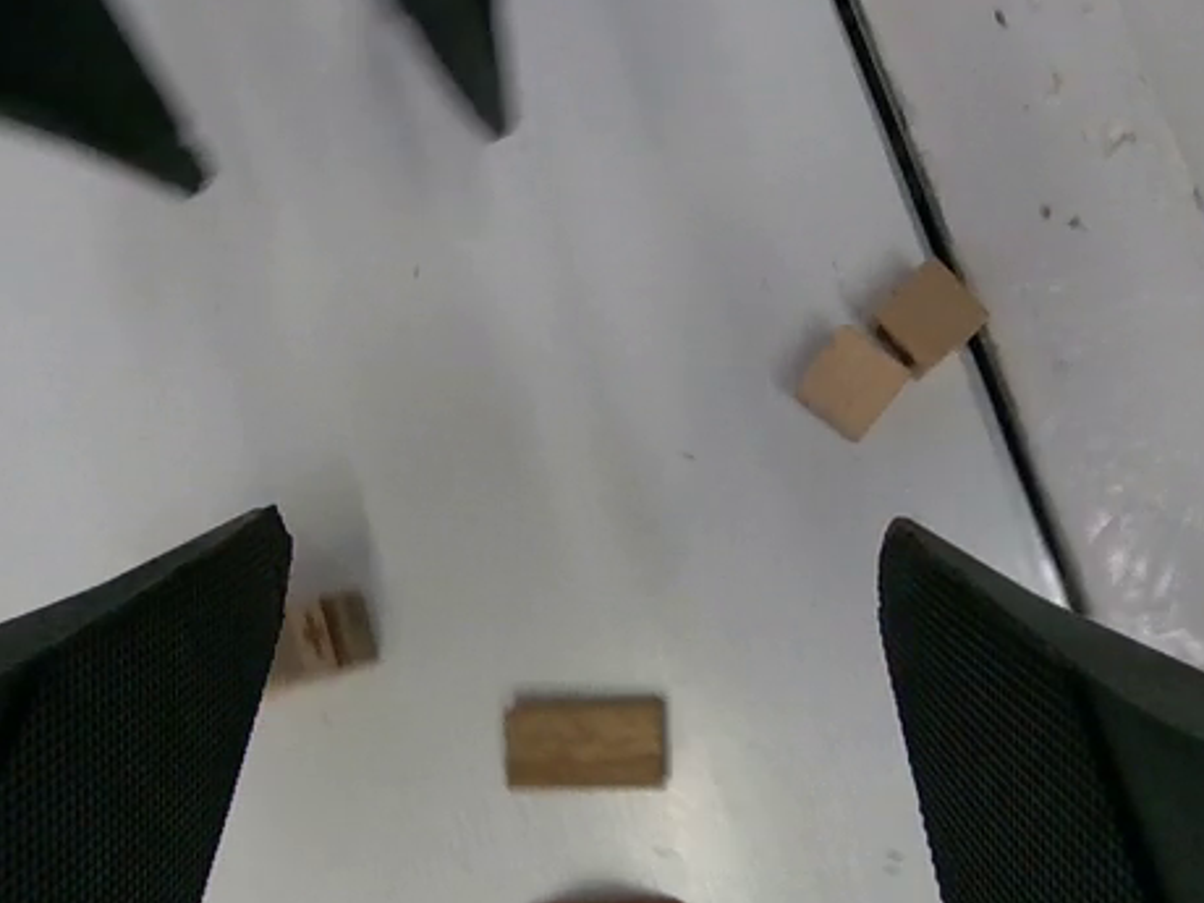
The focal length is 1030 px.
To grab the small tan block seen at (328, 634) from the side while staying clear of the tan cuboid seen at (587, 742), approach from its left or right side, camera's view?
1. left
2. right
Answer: 1
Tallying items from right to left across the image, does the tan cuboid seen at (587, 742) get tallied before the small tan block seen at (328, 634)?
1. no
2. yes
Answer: 2
